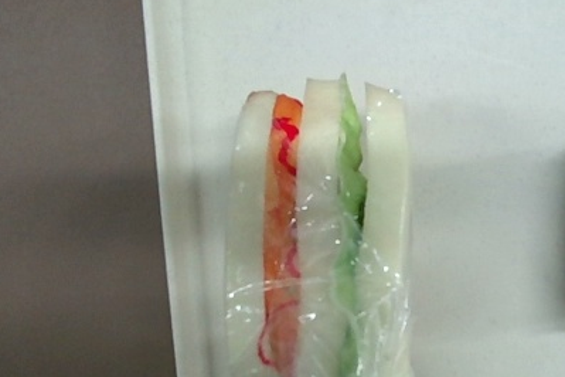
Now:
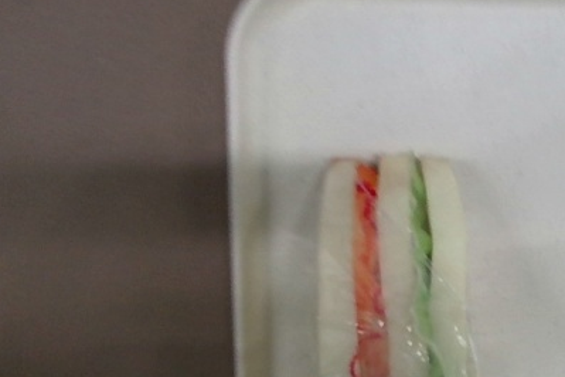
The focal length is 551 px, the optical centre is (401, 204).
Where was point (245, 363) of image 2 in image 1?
[178, 287]
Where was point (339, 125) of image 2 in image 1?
[257, 47]
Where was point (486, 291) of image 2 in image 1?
[411, 209]
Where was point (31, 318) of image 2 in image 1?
out of view
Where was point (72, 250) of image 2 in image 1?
[3, 182]
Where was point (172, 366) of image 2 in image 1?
[108, 295]
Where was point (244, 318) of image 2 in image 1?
[174, 242]
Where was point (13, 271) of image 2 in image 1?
out of view
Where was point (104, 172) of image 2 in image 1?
[29, 102]
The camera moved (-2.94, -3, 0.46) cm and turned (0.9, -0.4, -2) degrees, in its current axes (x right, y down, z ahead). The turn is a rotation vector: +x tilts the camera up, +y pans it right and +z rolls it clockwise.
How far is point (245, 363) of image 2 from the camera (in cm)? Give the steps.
Same point in image 1: (178, 287)
Lens distortion: small
With the camera's turn undone = (178, 287) rotated by (-0.9, 0.4, 2) degrees = (179, 288)
Disparity in y = 288 − 363 = -75 px
Pixels from centre = 288 − 204 = 84 px
Depth = (focal length × move down − pixels from centre × move ahead) / disparity = (551 × (-3) − 84 × 0.46) / (-75) = (-1653 − 38.64) / (-75) = -1691.64 / (-75) = 22.6 cm
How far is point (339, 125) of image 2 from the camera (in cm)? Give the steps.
Same point in image 1: (257, 47)
Lens distortion: small
With the camera's turn undone = (257, 47) rotated by (-0.9, 0.4, 2) degrees = (267, 52)
Disparity in y = 52 − 125 = -73 px
Pixels from centre = 52 − 204 = -152 px
Depth = (focal length × move down − pixels from centre × move ahead) / disparity = (551 × (-3) − (-152) × 0.46) / (-73) = (-1653 − (-69.92)) / (-73) = -1583.08 / (-73) = 21.7 cm
